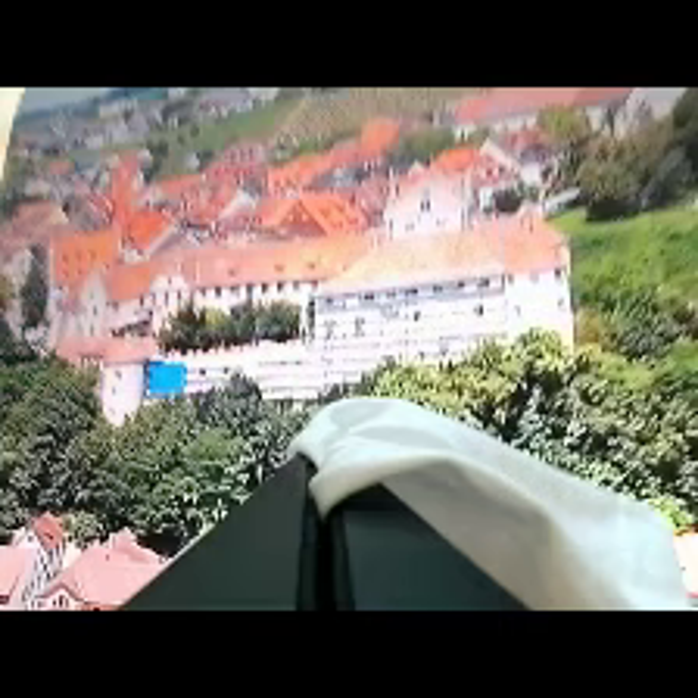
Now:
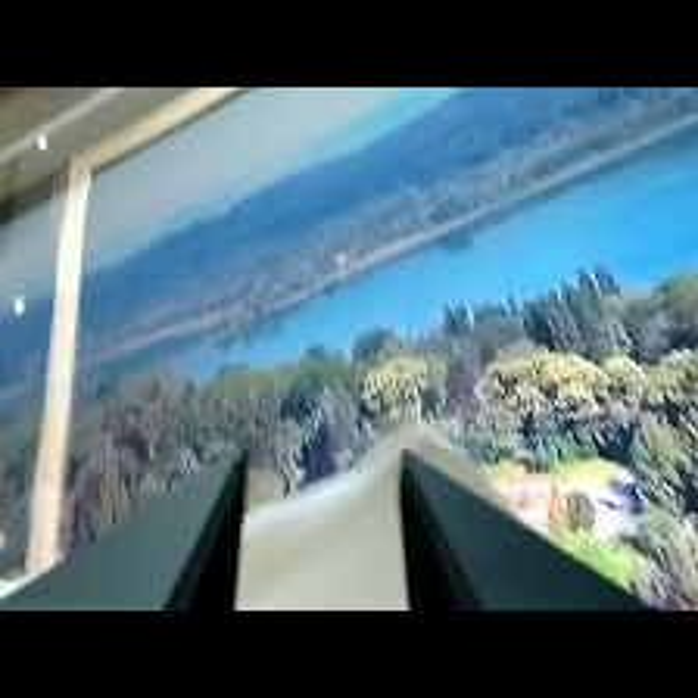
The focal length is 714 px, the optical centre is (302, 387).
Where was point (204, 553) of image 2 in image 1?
on the gripper
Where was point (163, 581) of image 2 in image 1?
on the gripper
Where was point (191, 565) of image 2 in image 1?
on the gripper
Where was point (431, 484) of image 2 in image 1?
on the gripper
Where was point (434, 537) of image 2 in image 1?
on the gripper
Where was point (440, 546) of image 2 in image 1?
on the gripper
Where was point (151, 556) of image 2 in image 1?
on the gripper
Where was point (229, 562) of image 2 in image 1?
on the gripper
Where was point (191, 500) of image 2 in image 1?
on the gripper
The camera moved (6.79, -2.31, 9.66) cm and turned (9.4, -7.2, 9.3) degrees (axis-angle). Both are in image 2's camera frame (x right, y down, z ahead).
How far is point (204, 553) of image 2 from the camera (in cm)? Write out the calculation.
Match in image 1: it moves with the camera, so can't triangulate
Depth by eye ≈ 12.5 cm
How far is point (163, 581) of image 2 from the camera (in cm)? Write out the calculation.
Match in image 1: it moves with the camera, so can't triangulate
Depth by eye ≈ 10.5 cm
